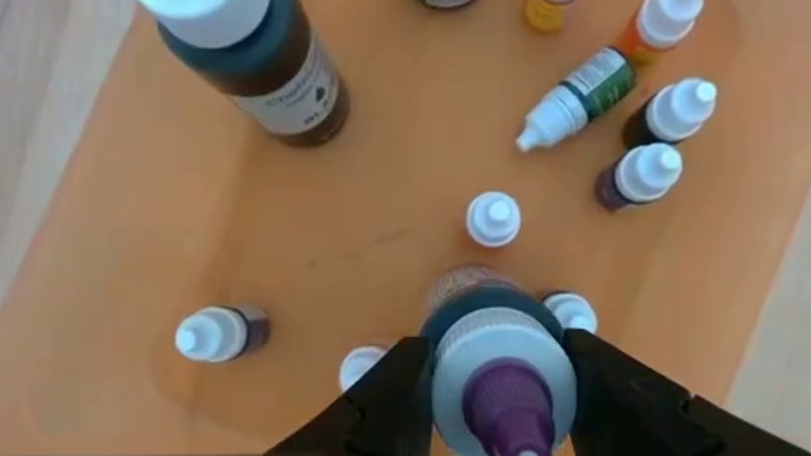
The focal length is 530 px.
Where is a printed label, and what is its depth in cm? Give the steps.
Position in the image: (290, 109)
Edges: (259, 123), (333, 67)
Apparent span = sqrt((333 - 259)^2 + (123 - 67)^2) = 93 px
True span ≈ 2.9 cm
Distance = focal length * true span / apparent span = 530 * 2.9 / 93 = 16.5 cm
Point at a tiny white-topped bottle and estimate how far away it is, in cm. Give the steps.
Position in the image: (494, 210)
Edges: (493, 191), (493, 246)
Apparent span = 246 - 191 = 55 px
True span ≈ 1.7 cm
Distance = focal length * true span / apparent span = 530 * 1.7 / 55 = 16.4 cm
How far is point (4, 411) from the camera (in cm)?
19.7
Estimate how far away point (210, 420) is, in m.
0.196
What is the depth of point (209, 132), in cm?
20.1
